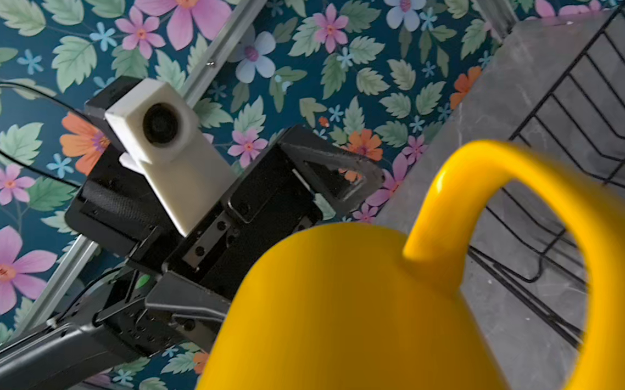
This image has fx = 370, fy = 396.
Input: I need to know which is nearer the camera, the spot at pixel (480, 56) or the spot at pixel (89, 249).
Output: The spot at pixel (89, 249).
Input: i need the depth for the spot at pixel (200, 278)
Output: Roughly 23.7 centimeters.
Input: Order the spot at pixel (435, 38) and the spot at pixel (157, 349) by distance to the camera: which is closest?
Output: The spot at pixel (157, 349).
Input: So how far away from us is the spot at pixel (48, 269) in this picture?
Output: Roughly 66.8 centimeters.
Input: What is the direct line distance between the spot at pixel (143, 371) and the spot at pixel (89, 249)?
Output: Roughly 27.0 centimeters.
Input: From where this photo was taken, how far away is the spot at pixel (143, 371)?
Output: Roughly 75.3 centimeters.
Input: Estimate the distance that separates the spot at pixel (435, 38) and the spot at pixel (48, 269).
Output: Roughly 80.9 centimeters.
